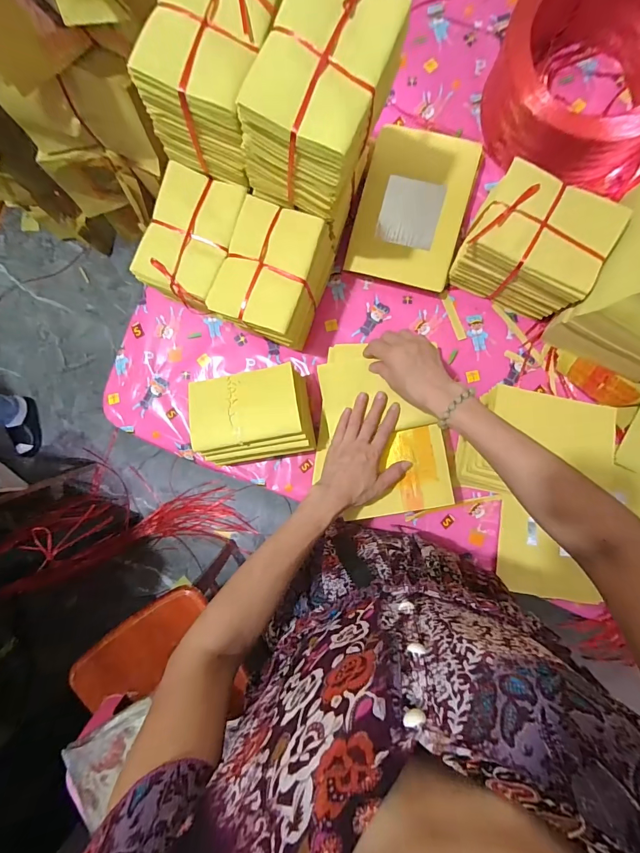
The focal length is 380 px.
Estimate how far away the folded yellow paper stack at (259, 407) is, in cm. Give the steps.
Edge pixels: (188, 427), (310, 406)
True span ≈ 19.4 cm
Span in pixels = √((310 - 188)² + (427 - 406)²) = 124 px
Depth = focal length · true span / span in pixels = 380 · 19.4 / 124 = 59.5 cm
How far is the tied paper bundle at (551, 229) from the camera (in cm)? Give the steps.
Edge pixels: (562, 182), (505, 309)
True span ≈ 20.4 cm
Span in pixels = √((562 - 505)² + (309 - 182)²) = 139 px
Depth = focal length · true span / span in pixels = 380 · 20.4 / 139 = 55.8 cm
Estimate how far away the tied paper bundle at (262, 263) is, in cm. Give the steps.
Edge pixels: (298, 211), (252, 332)
True span ≈ 19.8 cm
Span in pixels = √((298 - 252)² + (332 - 211)²) = 129 px
Depth = focal length · true span / span in pixels = 380 · 19.8 / 129 = 58.3 cm
